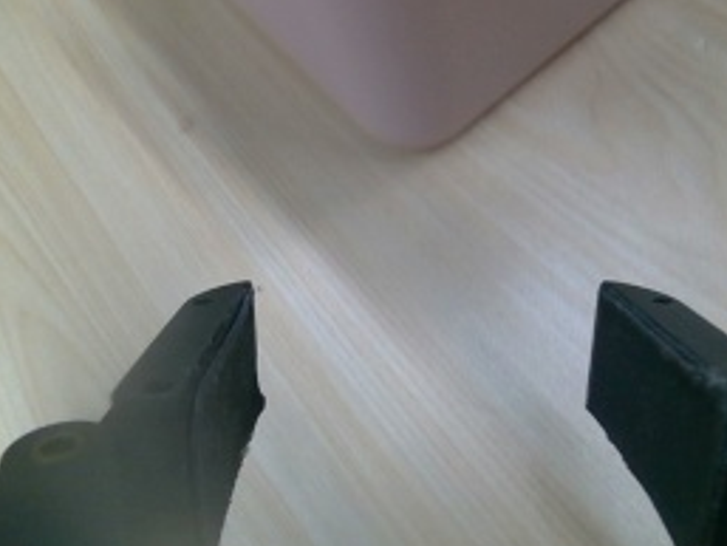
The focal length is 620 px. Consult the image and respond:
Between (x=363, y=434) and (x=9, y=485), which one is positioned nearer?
(x=9, y=485)

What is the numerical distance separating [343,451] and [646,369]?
0.312 ft

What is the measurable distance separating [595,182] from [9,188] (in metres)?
0.197

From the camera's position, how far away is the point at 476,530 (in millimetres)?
148

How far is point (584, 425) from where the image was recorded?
150 mm

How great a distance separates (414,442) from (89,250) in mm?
124

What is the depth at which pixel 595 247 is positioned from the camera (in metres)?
0.164

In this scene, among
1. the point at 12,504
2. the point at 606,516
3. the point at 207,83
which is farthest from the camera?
the point at 207,83

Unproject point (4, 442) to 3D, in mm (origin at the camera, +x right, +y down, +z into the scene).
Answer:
(-110, 52, 187)

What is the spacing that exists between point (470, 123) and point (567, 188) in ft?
0.113

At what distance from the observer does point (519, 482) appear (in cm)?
15.0

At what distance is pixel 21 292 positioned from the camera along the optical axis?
0.204 meters

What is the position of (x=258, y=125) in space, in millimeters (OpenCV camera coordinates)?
(-34, -48, 203)

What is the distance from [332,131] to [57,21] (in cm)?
13.2

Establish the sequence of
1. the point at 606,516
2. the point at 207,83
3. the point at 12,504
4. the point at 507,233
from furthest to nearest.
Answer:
1. the point at 207,83
2. the point at 507,233
3. the point at 606,516
4. the point at 12,504

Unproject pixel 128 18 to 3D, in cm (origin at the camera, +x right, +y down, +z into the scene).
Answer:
(-8.8, -9.5, 23.3)

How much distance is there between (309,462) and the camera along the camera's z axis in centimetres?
16.3

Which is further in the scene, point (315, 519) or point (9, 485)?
point (315, 519)

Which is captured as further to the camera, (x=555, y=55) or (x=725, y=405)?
(x=555, y=55)

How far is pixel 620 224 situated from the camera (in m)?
0.165

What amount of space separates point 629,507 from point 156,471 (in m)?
0.118

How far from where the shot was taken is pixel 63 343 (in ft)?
0.635

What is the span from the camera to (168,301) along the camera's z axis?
19.0 cm
